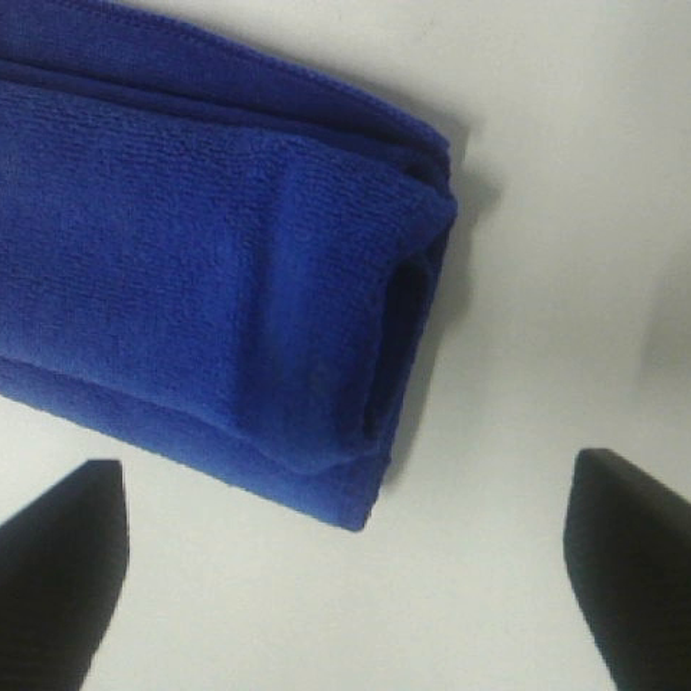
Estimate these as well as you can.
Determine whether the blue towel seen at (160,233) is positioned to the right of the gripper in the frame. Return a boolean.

false

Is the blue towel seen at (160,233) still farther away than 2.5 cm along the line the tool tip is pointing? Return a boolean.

true

